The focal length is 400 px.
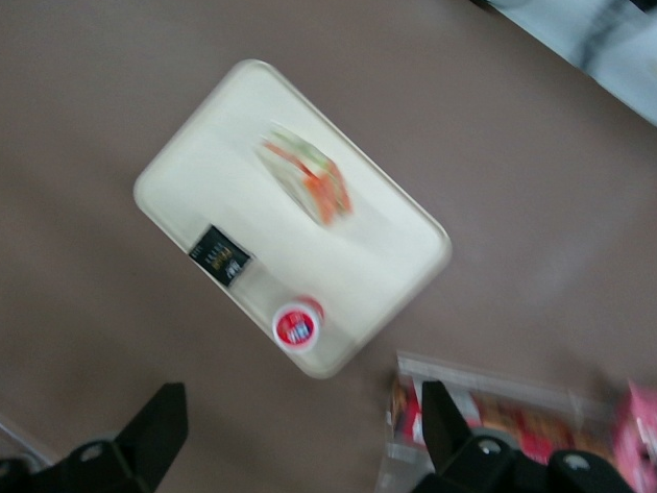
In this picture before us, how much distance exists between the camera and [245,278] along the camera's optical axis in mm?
557

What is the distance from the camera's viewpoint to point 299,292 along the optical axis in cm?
55.0

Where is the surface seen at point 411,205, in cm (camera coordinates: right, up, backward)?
(11.0, 5.4, -53.5)

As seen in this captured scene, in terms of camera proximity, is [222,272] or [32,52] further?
[32,52]

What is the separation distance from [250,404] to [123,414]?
0.190 m

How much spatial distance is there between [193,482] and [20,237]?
0.437 meters

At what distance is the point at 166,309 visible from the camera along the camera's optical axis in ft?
1.869

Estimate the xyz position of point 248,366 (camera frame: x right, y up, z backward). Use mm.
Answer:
(-111, -167, -560)

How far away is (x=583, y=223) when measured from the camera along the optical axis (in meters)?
0.517

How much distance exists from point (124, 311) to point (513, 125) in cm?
59.4

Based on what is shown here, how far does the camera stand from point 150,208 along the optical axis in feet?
1.866

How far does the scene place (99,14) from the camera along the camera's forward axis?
0.573m

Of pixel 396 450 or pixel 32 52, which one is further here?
pixel 32 52

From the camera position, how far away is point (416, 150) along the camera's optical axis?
1.752 ft

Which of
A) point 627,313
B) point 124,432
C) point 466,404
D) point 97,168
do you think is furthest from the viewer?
point 97,168

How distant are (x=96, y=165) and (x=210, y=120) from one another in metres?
0.179

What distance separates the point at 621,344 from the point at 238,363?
0.512 metres

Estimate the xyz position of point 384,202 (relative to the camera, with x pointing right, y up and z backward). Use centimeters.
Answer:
(7.5, 5.9, -53.8)

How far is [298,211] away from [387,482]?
1.281 ft

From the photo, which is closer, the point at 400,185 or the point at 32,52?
the point at 400,185

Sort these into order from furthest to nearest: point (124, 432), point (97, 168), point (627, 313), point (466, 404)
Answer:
point (97, 168) > point (627, 313) > point (466, 404) > point (124, 432)

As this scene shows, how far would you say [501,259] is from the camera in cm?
52.7

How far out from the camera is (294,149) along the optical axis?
1.797 ft
